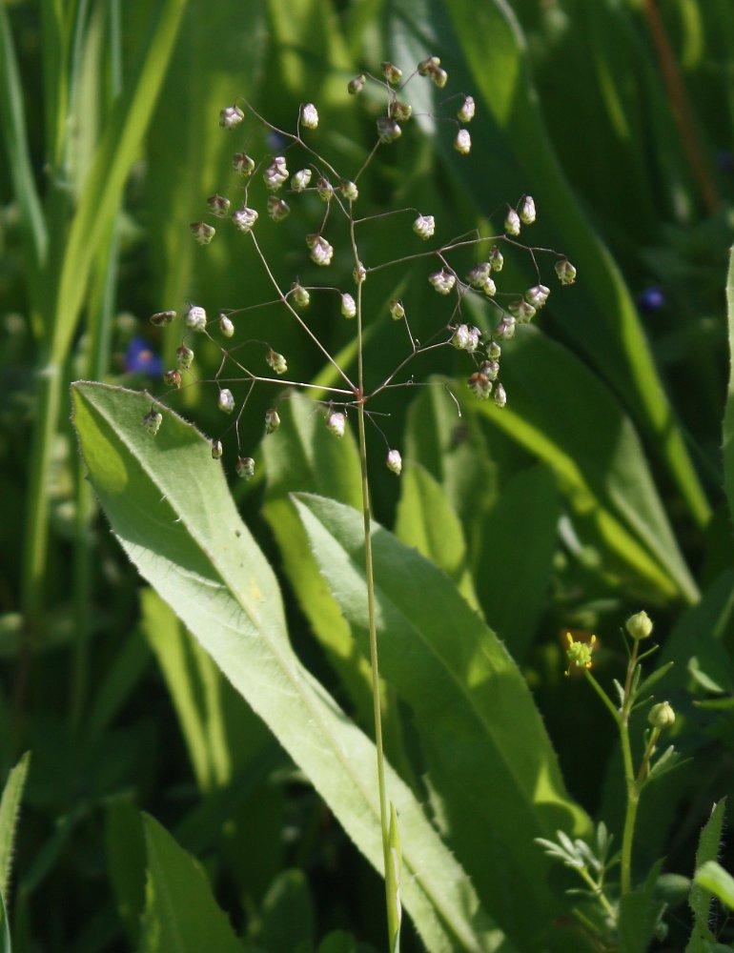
Hey, how wide's the broad green leaf near (458, 712)? Reply in plain English.
About 21 millimeters across.
What's the distance to the broad green leaf near (458, 712) from the camera position? Reply in plain English.
Around 328 millimeters.
